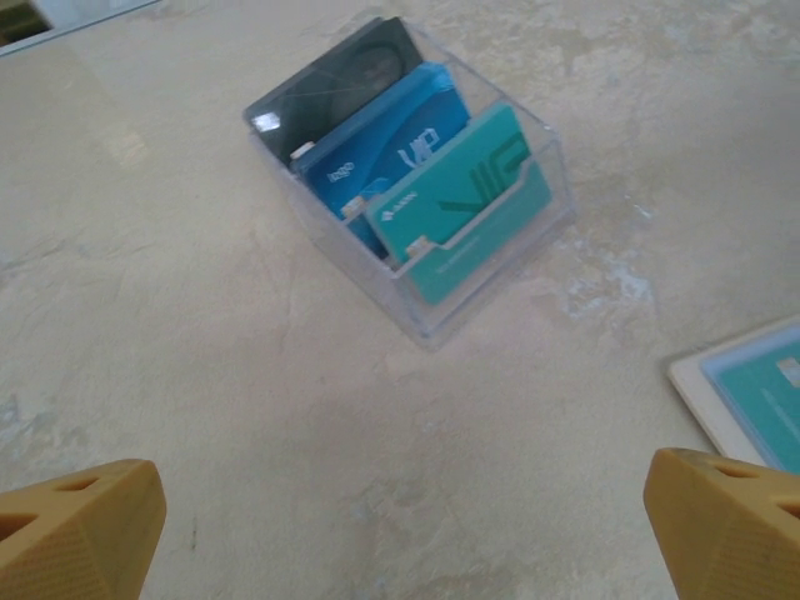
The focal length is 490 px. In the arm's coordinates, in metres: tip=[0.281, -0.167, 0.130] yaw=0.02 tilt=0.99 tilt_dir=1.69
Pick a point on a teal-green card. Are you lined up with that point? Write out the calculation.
Teal-green card: at (756, 375)
Where the gripper would land if lowered vertically: (440, 530)
Error right in the image ≈ 0.131 m
Error up in the image ≈ 0.055 m
Image right, in the arm's axes = (cos(yaw), sin(yaw)) = (cos(0.02), sin(0.02)) = (1.000, 0.020)
Image up, in the arm's axes = (-sin(yaw), cos(yaw)) = (-0.020, 1.000)
Move = error right * image right + error up * image up = 0.131 * (1.000, 0.020) + 0.055 * (-0.020, 1.000) = (0.130, 0.058) m
Goal = tip + move = (0.281, -0.167) + (0.130, 0.058) = (0.411, -0.109) m
Length of the move = sqrt(0.130^2 + 0.058^2) = 0.142 m
Lined up (within 0.02 m)? 0.142 >= 0.02, so no
